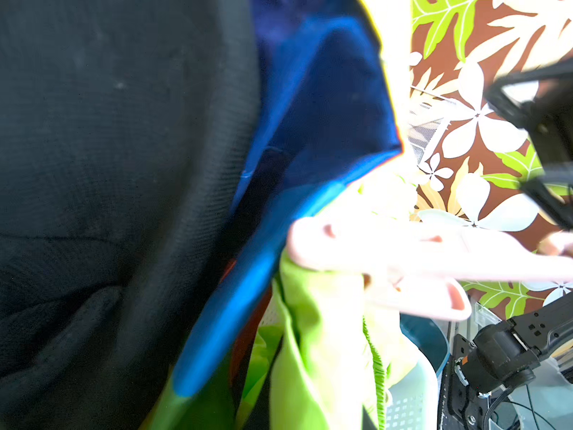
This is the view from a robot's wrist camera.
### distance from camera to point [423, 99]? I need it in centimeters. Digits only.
64.0

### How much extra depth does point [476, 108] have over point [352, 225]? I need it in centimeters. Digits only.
51.1

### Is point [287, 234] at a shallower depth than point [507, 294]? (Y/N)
Y.

